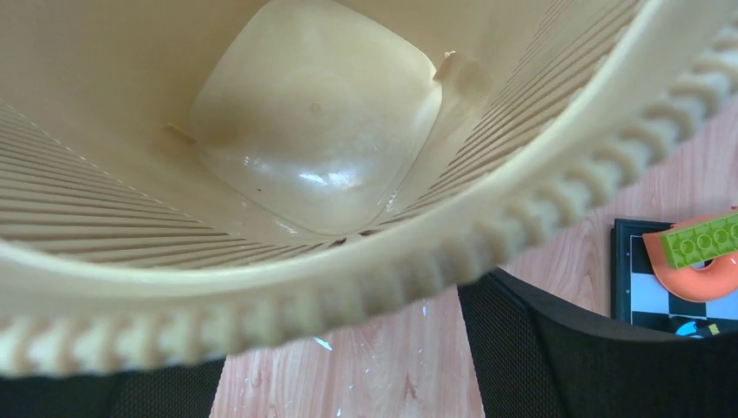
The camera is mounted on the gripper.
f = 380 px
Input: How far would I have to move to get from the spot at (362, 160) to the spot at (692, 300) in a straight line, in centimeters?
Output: They're about 33.8 cm apart.
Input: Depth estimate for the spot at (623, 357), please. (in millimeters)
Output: 53 mm, roughly.
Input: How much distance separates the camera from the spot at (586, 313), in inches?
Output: About 3.3 in from the camera.
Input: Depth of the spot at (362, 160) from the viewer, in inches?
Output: The spot at (362, 160) sits about 14.4 in away.
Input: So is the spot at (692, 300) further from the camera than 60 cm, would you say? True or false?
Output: false
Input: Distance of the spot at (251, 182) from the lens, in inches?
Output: Looks like 14.0 in.
